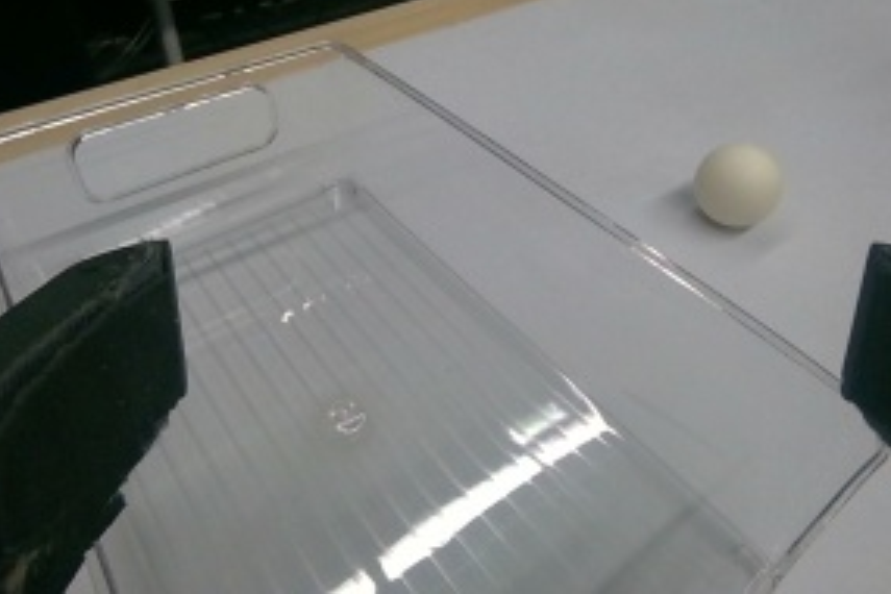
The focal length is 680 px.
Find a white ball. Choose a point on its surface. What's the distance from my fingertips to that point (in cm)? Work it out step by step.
Where the fingertips would meet: pixel (511, 264), depth ≈ 11.4 cm
White ball: pixel (736, 182), depth ≈ 31.2 cm
Forward = object depth − fingertip depth = 31.2 − 11.4 = 19.8 cm
Right of the fingertips ≈ 12.1 cm
Down from the fingertips ≈ -2.4 cm
Total distance = √(forward² + right² + down²) = √(19.8² + 12.1² + (-2.4)²) = 23.3 cm
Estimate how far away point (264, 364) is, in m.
0.267
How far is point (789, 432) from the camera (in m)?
0.235
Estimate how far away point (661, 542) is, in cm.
21.5
